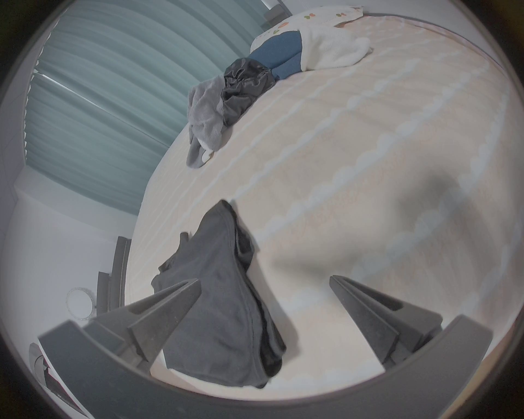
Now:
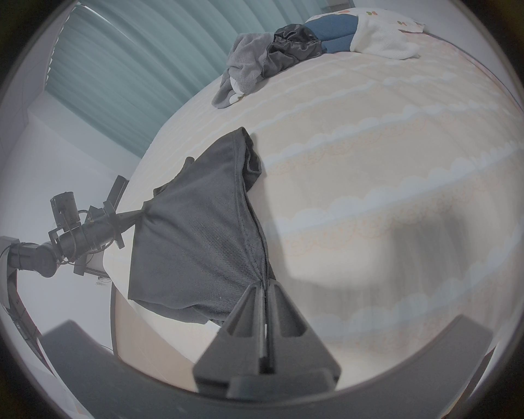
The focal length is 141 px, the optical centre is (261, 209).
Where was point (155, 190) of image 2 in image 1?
[160, 267]
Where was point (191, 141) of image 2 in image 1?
[179, 208]
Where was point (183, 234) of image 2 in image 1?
[202, 317]
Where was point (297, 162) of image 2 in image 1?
[282, 238]
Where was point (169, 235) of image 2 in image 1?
[189, 316]
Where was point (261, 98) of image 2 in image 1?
[231, 155]
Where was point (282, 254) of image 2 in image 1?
[290, 329]
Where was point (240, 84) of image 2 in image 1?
[207, 142]
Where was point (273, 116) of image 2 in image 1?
[248, 179]
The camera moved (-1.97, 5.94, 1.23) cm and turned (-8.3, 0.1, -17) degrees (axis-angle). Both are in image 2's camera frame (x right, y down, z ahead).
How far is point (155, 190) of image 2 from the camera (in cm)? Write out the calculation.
Match in image 1: (160, 267)
Lens distortion: too large to triangulate
Estimated depth ~ 24.9 cm
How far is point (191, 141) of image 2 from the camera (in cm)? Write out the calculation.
Match in image 1: (179, 208)
Lens distortion: too large to triangulate
Estimated depth ~ 31.5 cm
